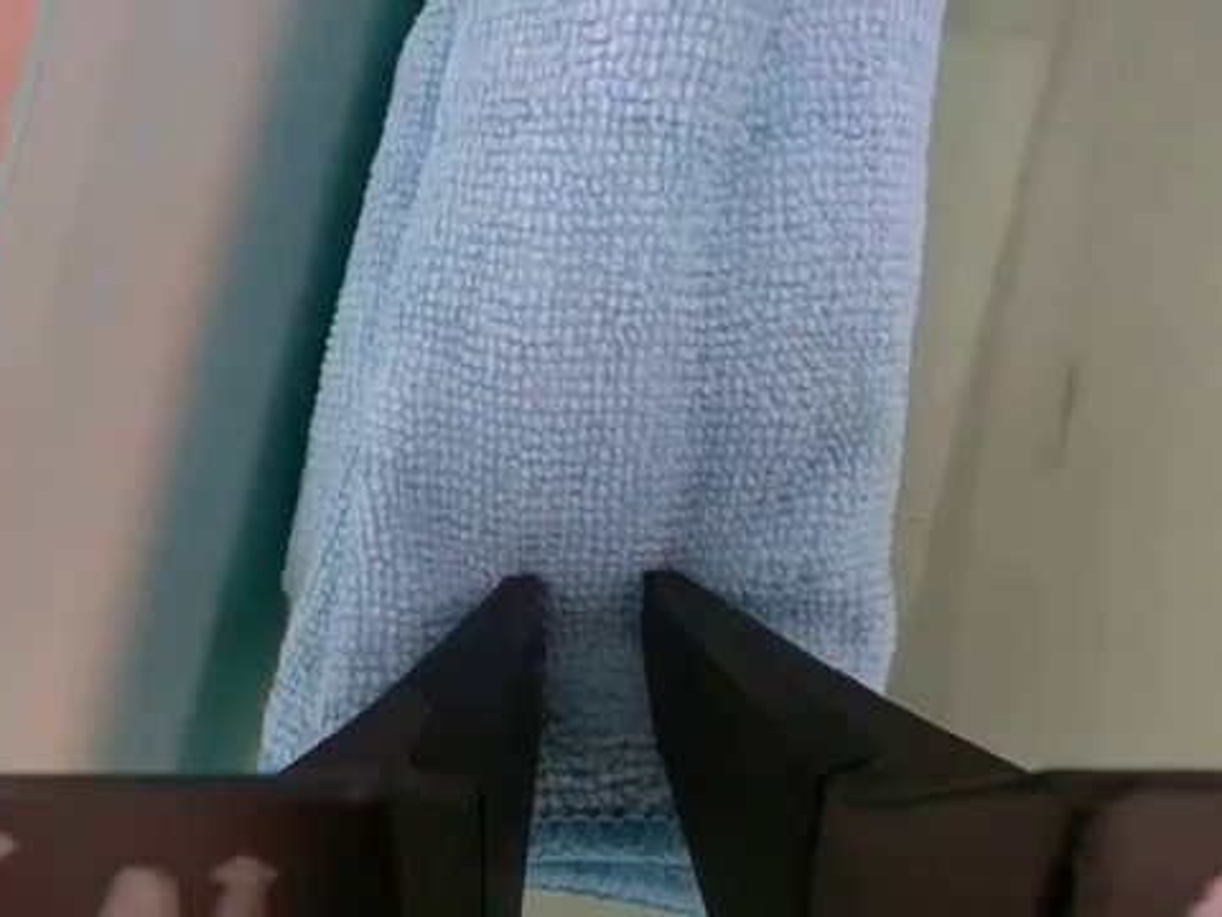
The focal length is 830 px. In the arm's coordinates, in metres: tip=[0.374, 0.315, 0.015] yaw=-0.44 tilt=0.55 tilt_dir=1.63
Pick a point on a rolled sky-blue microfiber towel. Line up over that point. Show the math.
Rolled sky-blue microfiber towel: pixel (630, 332)
Spot straight below the gripper: (584, 610)
Offset right in the picture ≈ 0.009 m
Offset up in the picture ≈ 0.033 m
Picture right, in the arm's axes = (cos(yaw), sin(yaw)) = (cos(-0.44), sin(-0.44)) = (0.905, -0.426)
Picture up, in the arm's axes = (-sin(yaw), cos(yaw)) = (0.426, 0.905)
Move = offset right * picture right + offset up * picture up = 0.009 * (0.905, -0.426) + 0.033 * (0.426, 0.905) = (0.022, 0.026) m
Goal = tip + move = (0.374, 0.315) + (0.022, 0.026) = (0.396, 0.341) m
Length of the move = sqrt(0.022^2 + 0.026^2) = 0.034 m
Lined up already (within 0.02 m)? 0.034 >= 0.02, so no
